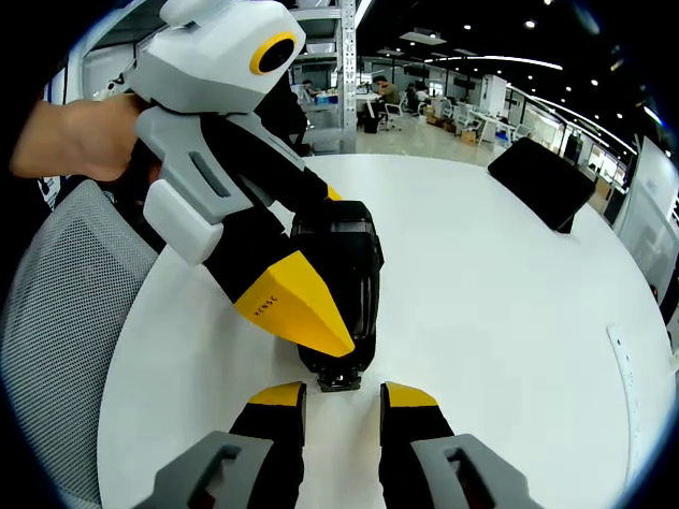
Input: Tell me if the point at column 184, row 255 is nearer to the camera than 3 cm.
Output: no
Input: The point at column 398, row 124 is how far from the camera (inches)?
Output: 158.4
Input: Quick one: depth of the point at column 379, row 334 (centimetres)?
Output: 15.7
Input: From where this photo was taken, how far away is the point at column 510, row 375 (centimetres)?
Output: 11.6
